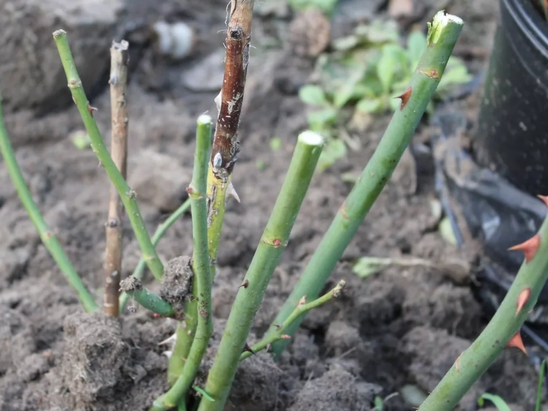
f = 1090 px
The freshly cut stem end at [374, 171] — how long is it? 174mm
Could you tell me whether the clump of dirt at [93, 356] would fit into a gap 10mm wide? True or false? false
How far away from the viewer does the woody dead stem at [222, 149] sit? 474mm
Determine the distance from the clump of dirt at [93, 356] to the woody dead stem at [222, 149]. 138mm
